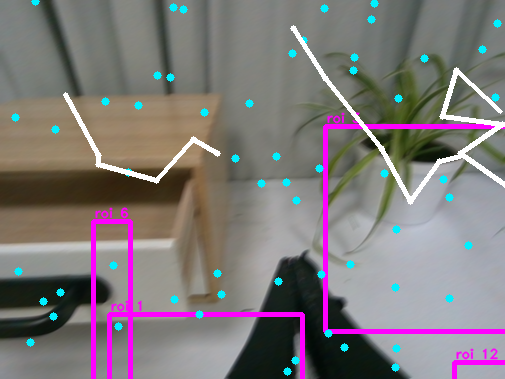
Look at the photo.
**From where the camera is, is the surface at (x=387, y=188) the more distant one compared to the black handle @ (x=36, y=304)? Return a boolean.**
True

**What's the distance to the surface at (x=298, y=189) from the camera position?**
It's about 66.9 centimeters away.

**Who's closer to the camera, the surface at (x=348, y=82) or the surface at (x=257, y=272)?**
Pretty sure it's the surface at (x=257, y=272).

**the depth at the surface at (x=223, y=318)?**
Its depth is about 39.3 centimeters.

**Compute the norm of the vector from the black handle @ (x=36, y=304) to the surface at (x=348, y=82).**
Just about 56.7 centimeters.

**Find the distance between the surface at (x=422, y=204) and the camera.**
Roughly 51.9 centimeters.

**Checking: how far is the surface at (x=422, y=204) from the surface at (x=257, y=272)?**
Roughly 29.7 centimeters in a straight line.

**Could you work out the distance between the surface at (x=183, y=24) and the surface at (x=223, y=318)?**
Just about 44.8 centimeters.

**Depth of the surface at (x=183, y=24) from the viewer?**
Depth: 50.1 centimeters.

